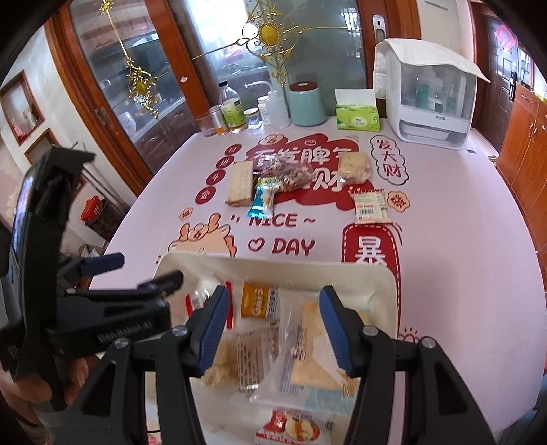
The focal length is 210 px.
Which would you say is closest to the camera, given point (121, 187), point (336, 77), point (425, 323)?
point (425, 323)

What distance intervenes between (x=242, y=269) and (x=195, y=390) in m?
0.203

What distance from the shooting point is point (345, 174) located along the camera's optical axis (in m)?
0.390

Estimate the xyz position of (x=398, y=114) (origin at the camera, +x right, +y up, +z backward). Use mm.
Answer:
(313, 306, -393)

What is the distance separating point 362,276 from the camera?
0.224 meters

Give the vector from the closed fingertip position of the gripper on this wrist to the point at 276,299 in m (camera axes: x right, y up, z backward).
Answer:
(0.002, -0.049, -0.143)

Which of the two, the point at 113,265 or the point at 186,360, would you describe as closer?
the point at 186,360

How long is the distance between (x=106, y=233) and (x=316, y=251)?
150.8 centimetres

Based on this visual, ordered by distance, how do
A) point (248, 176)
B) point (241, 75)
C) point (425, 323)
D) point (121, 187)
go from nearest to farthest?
point (425, 323) < point (248, 176) < point (241, 75) < point (121, 187)

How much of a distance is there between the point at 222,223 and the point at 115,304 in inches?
13.07

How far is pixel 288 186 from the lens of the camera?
0.403 m

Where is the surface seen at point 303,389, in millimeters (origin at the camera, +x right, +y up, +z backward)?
(30, -158, -172)

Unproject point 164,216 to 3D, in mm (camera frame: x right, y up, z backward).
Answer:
(-280, 47, -480)

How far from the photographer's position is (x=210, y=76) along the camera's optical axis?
22.94 inches

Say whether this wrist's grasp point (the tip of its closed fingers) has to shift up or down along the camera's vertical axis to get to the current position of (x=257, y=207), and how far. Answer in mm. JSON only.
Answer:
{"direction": "up", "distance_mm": 89}

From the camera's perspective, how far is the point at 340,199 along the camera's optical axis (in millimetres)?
383

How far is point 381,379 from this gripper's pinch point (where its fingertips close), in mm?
87

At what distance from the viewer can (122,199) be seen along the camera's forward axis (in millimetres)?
1323

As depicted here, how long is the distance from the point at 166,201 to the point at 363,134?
58.5cm

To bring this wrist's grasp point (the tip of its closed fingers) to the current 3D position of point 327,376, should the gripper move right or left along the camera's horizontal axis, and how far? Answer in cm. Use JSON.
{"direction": "right", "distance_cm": 5.1}

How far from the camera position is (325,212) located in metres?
0.372

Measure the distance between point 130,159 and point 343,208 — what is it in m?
1.297

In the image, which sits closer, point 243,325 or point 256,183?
point 243,325

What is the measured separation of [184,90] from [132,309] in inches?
33.03

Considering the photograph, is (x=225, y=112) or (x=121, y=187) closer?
(x=225, y=112)

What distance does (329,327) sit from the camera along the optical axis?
0.317 ft

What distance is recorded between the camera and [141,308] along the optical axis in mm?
102
